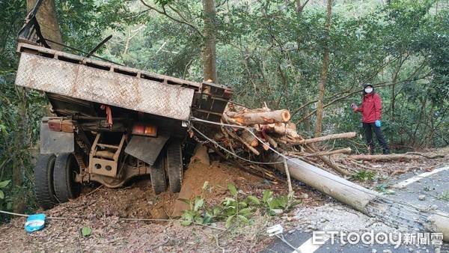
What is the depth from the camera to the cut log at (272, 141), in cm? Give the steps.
Opposite edges: (265, 134), (277, 147)
True size across the line of sight ≈ 24.7 cm
Apparent size = √((277 − 265)² + (147 − 134)²) = 18 px
Focal length ≈ 380 px
Depth = focal length × true size / apparent size = 380 × 24.7 / 18 = 521.4 cm
